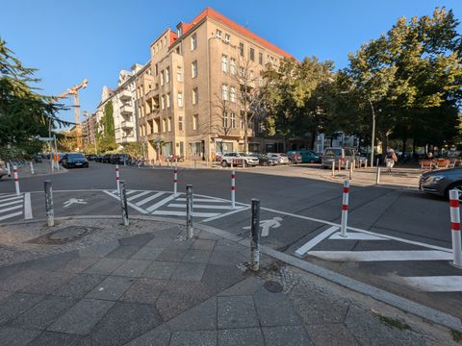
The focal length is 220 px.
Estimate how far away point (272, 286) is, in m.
2.857
